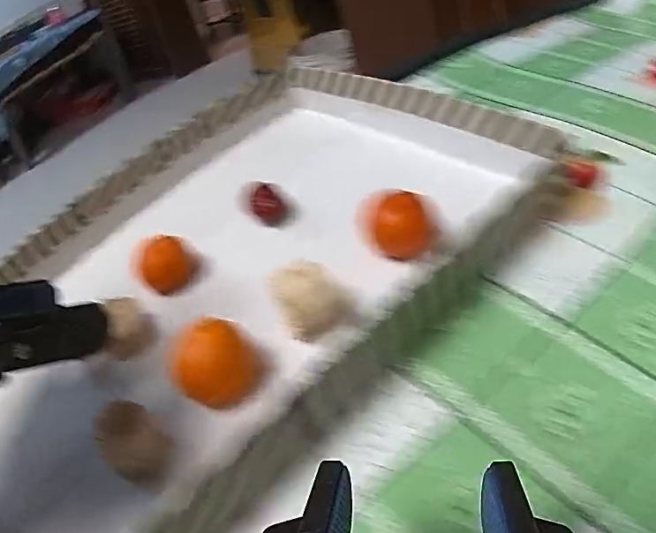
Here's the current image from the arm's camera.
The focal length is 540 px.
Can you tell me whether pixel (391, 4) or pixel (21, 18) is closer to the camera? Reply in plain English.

The closer one is pixel (391, 4).

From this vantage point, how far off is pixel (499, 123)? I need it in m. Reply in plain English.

Roughly 0.27 m from the viewpoint.

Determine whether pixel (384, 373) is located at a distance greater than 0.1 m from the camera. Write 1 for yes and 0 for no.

1

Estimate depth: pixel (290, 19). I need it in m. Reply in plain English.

2.04 m.

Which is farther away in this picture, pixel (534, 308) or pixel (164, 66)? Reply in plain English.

Pixel (164, 66) is more distant.

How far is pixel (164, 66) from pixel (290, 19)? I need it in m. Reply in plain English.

My estimate is 1.98 m.

